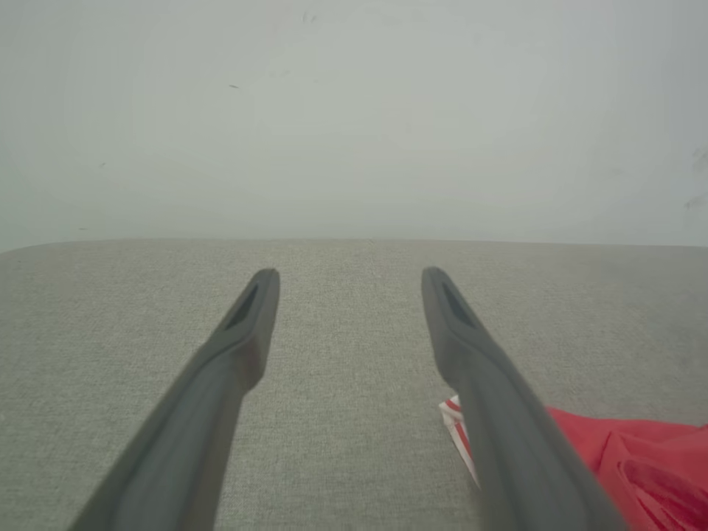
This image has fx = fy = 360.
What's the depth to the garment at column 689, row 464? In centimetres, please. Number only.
19.6
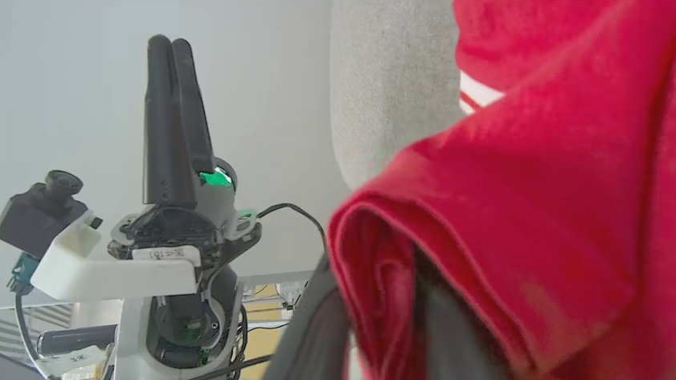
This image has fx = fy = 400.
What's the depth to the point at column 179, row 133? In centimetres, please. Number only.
21.4
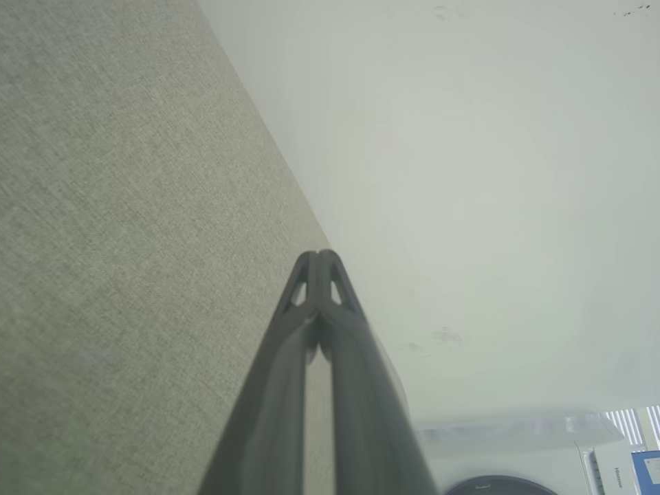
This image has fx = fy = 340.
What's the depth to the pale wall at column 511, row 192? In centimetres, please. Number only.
63.3
